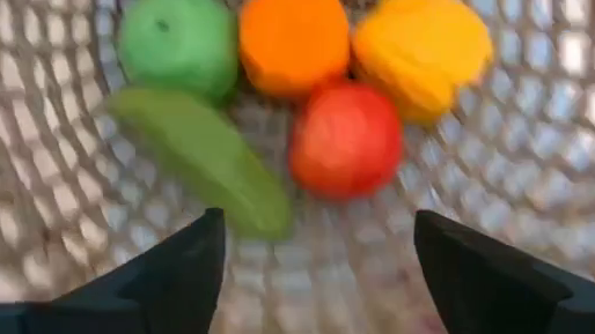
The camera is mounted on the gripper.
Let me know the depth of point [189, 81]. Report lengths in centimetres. Estimated at 22 centimetres.
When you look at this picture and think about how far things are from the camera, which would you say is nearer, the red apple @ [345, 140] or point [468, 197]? It looks like the red apple @ [345, 140] is nearer.
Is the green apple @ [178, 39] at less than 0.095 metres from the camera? no
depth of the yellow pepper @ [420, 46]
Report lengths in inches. I'd estimate 9 inches.
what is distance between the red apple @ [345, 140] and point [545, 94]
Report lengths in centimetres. Looks like 13 centimetres.
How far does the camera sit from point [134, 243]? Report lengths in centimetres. That's 22 centimetres.
